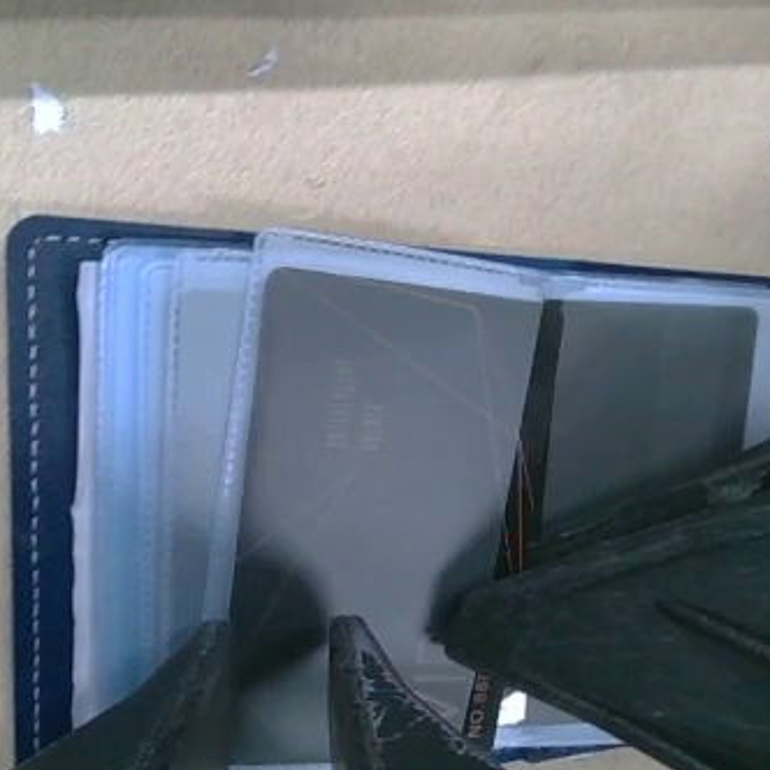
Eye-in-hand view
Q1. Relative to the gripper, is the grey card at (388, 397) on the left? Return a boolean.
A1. False

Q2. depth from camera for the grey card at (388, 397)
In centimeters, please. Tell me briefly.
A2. Maybe 15.3 cm.

